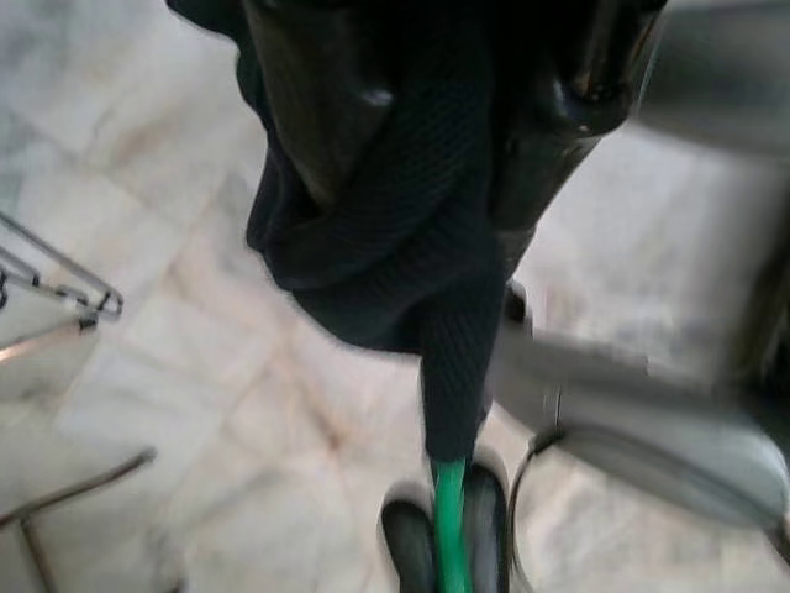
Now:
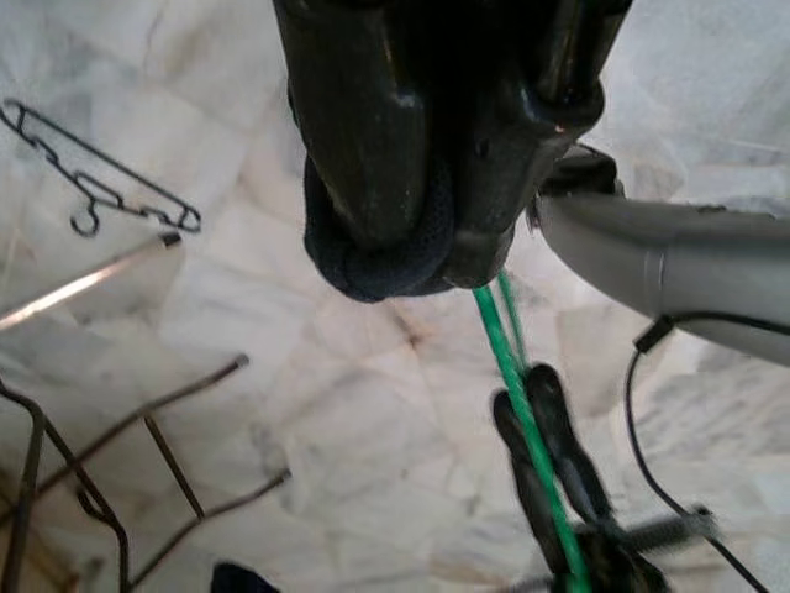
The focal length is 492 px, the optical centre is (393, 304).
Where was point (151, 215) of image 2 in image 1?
[68, 296]
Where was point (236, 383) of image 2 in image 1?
[137, 482]
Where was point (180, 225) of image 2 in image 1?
[100, 308]
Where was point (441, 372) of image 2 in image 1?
[360, 475]
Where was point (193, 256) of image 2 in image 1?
[108, 342]
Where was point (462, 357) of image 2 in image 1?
[383, 461]
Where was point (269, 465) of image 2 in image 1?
[163, 575]
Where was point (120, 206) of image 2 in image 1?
[35, 284]
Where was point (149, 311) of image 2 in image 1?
[49, 398]
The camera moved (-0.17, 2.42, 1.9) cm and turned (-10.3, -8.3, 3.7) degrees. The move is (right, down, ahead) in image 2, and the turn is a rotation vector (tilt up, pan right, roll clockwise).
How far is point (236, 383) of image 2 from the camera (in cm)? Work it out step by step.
Same point in image 1: (137, 482)
Lens distortion: small
Without the rotation = (137, 482) rotated by (10.3, 8.3, -3.7) degrees = (239, 392)
Shift in y = 392 - 383 = 9 px, too small to triangulate
Estimated depth ~ 117.9 cm
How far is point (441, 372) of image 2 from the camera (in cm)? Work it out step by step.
Same point in image 1: (360, 475)
Lens distortion: small
Without the rotation = (360, 475) rotated by (10.3, 8.3, -3.7) degrees = (439, 380)
Shift in y = 380 - 372 = 8 px, too small to triangulate
Estimated depth ~ 116.2 cm
